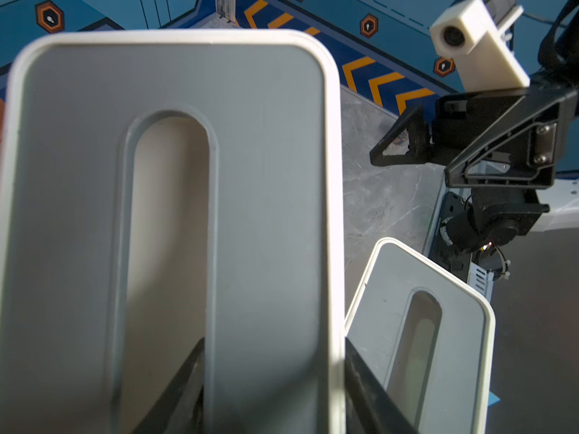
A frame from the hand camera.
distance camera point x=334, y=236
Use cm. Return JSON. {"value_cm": 8.2}
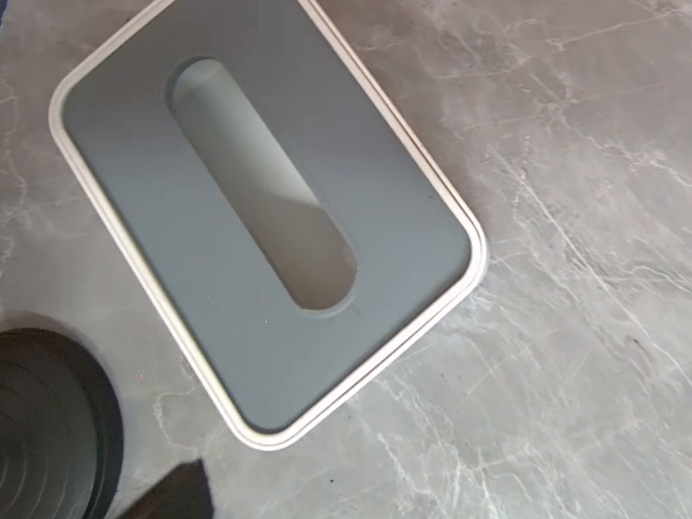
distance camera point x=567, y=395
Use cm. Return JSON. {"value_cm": 24.8}
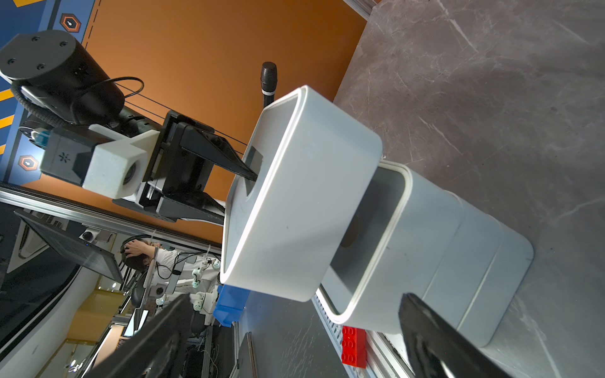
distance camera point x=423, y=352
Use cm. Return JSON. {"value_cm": 8.2}
